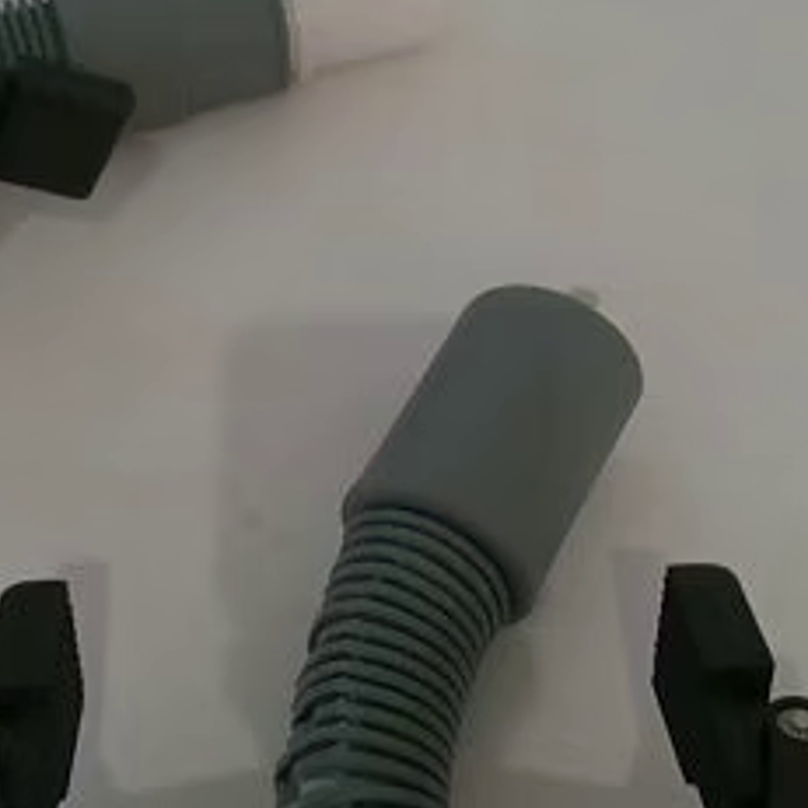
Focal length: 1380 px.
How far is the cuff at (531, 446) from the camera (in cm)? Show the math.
Physical span ≈ 2.6 cm
Endpoints: (418, 385), (597, 482)
Span in pixels = sqrt((597 - 418)^2 + (482 - 385)^2) = 204 px
Depth = focal length * physical span / span in pixels = 1380 * 2.6 / 204 = 17.6 cm
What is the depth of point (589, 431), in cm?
18.0
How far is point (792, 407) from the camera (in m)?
0.209
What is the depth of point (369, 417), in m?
0.214
